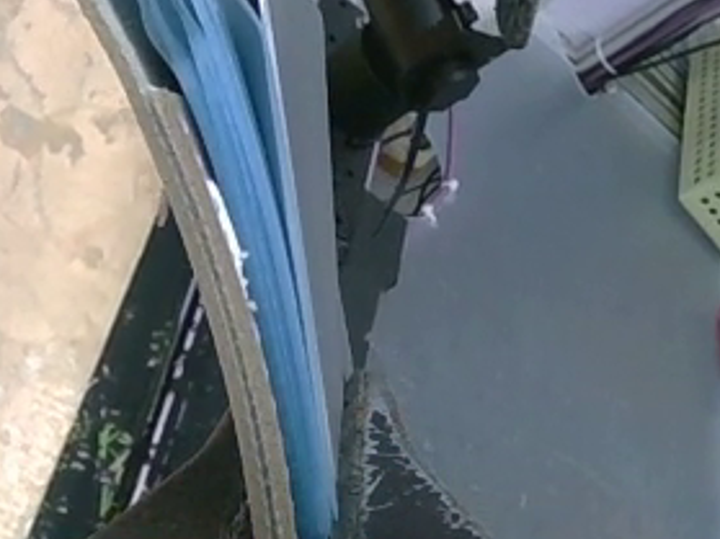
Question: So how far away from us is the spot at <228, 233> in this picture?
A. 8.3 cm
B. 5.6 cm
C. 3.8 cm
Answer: A.

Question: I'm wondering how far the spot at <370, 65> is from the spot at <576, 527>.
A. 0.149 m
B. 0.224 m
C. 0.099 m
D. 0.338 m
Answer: D.

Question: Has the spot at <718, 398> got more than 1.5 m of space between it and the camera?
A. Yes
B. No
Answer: B.

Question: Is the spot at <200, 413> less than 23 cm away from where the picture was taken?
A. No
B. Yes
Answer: A.

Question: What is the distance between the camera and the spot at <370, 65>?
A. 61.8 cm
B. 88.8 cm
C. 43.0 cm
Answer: A.

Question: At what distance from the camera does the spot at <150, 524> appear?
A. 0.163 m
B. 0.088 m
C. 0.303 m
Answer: B.

